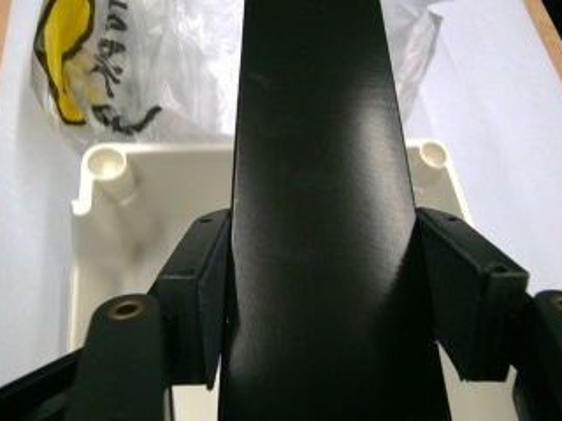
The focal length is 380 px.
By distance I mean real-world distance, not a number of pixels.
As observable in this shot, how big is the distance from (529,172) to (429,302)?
0.32 metres

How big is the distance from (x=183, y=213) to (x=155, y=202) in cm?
2.4

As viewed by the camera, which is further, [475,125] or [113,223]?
[475,125]

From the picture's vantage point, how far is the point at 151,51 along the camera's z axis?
0.27 metres

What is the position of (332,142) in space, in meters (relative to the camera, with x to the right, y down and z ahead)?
(0.013, -0.017, 0.097)

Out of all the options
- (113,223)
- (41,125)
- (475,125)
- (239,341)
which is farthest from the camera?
(475,125)

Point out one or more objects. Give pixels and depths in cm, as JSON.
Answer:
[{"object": "tray", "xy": [111, 220], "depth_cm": 19.5}, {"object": "cylinder", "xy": [317, 174], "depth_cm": 9.4}]

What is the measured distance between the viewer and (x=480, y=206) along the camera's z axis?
310 mm

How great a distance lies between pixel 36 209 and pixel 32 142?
48 mm

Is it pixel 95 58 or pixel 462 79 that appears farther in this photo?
pixel 462 79

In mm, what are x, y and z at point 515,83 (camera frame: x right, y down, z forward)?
(234, -127, 372)

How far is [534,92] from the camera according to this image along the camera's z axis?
0.37 meters

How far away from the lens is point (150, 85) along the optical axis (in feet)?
0.88

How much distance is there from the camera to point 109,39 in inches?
10.48

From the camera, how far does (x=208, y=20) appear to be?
31.8 centimetres

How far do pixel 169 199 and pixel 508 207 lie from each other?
0.896ft

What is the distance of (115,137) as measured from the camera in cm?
19.6

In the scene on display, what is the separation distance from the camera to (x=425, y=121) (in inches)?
13.00
